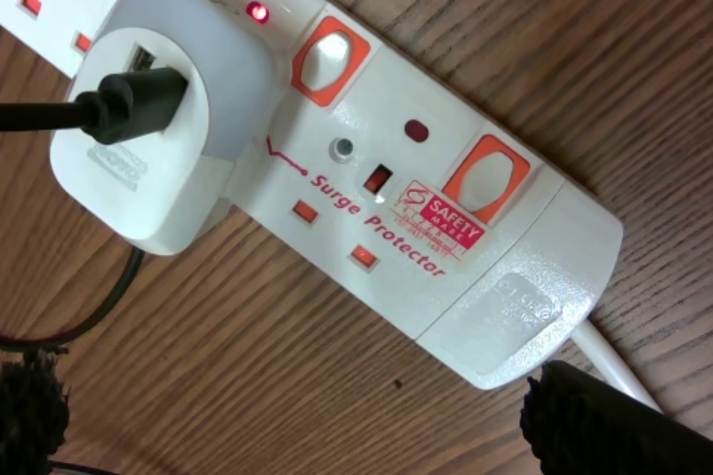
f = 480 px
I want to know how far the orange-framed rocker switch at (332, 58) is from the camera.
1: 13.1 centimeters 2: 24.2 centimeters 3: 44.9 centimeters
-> 1
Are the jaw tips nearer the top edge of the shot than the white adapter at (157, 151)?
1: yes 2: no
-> 2
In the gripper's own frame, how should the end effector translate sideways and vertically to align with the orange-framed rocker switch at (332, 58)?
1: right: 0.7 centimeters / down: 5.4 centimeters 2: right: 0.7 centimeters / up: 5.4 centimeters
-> 2
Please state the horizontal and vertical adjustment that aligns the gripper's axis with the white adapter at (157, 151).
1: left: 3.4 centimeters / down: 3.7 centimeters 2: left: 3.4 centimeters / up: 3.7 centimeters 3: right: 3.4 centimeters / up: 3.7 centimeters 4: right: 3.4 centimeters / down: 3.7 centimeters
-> 2
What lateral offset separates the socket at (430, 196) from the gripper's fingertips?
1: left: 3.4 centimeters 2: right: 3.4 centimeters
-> 2
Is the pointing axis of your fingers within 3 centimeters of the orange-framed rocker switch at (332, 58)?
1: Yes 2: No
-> 2
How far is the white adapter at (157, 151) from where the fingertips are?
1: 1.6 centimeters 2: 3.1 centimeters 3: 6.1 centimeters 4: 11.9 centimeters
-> 3
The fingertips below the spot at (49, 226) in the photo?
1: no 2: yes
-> 2
